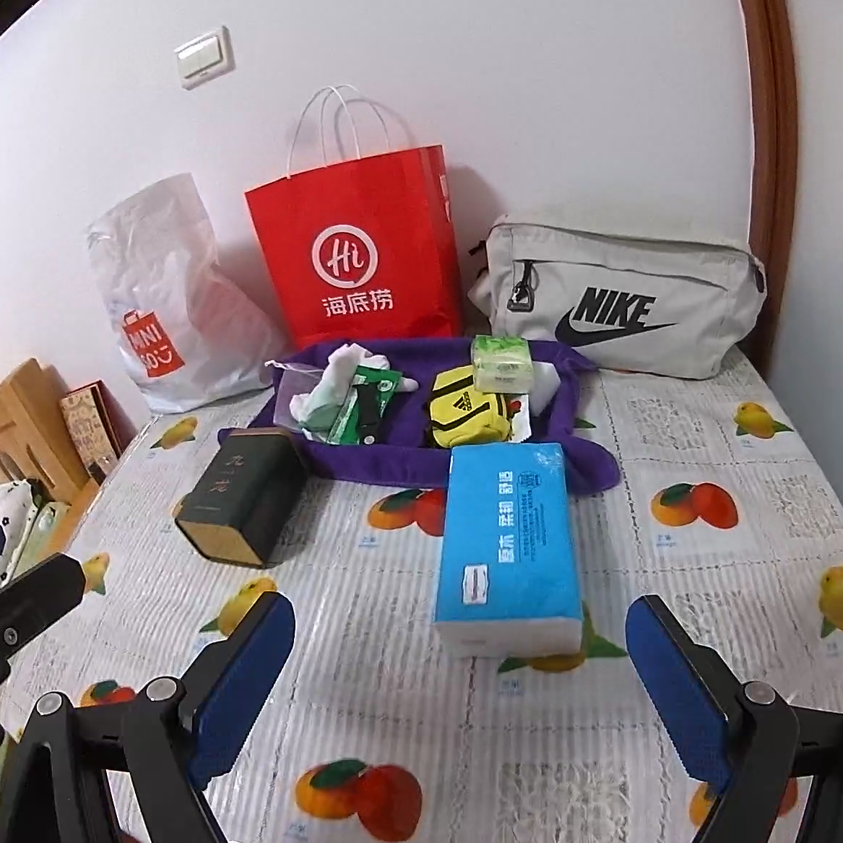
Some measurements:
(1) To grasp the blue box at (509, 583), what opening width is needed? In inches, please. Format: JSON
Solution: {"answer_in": 3.3}
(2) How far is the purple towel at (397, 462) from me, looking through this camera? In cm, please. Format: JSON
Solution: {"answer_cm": 39.3}
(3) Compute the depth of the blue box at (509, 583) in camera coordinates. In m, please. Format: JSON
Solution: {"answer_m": 0.258}
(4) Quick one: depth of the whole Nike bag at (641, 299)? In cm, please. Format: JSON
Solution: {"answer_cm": 44.6}
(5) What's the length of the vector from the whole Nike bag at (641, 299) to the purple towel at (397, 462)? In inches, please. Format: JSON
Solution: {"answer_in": 12.8}
